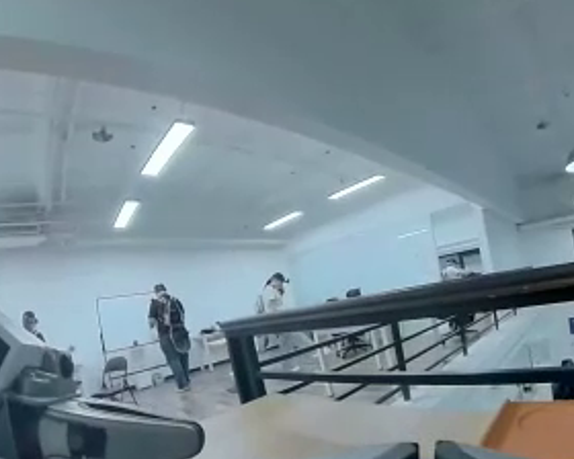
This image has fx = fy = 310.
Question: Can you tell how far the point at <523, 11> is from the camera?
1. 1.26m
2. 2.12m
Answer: 2. 2.12m

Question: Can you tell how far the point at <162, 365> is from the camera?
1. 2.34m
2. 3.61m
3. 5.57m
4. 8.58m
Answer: 3. 5.57m

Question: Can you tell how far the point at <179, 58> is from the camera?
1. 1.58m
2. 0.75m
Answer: 1. 1.58m

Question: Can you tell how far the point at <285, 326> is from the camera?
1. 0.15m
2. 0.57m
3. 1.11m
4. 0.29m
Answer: 3. 1.11m

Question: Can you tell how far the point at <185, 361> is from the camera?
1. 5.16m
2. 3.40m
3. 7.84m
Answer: 1. 5.16m

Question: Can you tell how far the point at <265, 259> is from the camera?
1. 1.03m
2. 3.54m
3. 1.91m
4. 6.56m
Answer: 4. 6.56m

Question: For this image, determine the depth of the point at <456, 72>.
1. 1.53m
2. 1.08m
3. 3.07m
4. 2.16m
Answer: 3. 3.07m

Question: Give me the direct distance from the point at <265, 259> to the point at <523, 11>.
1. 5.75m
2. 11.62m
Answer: 1. 5.75m

